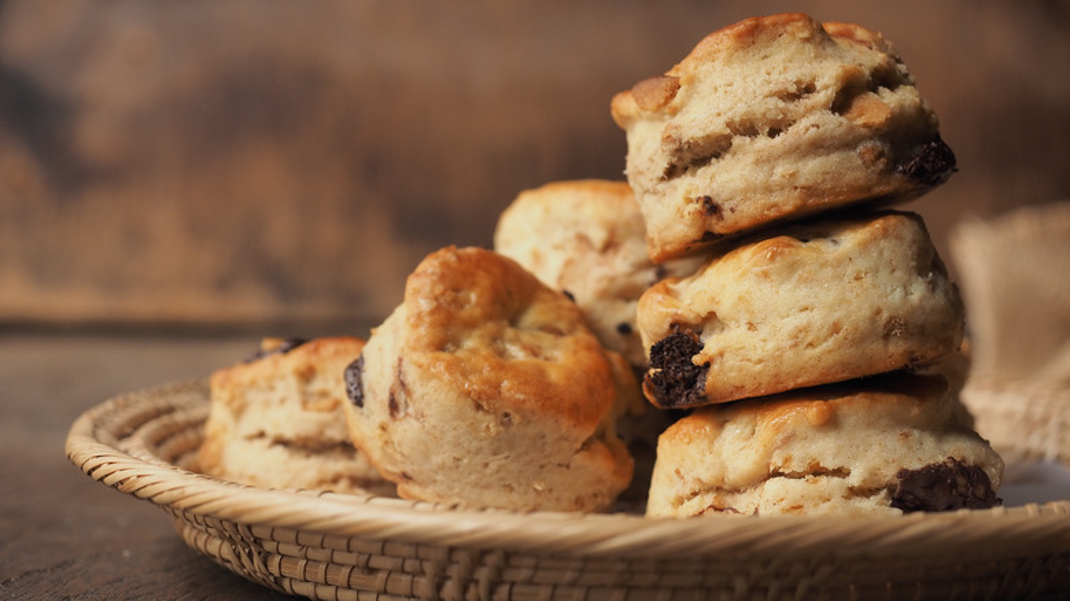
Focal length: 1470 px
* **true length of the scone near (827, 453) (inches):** 2.4
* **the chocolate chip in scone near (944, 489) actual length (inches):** 0.7
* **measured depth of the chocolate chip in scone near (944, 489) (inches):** 10.5
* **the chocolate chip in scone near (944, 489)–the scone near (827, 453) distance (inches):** 0.9
